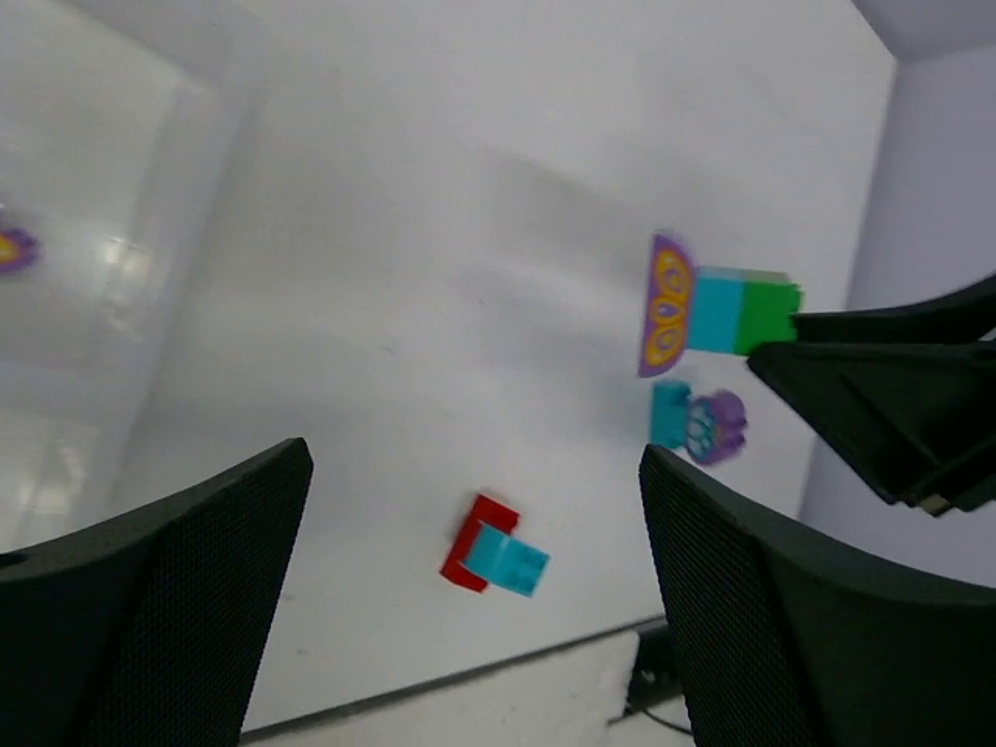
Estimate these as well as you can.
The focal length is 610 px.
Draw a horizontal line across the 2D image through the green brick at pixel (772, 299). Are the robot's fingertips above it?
no
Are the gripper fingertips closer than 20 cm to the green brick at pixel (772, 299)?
yes
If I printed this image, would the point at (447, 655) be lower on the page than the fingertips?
yes
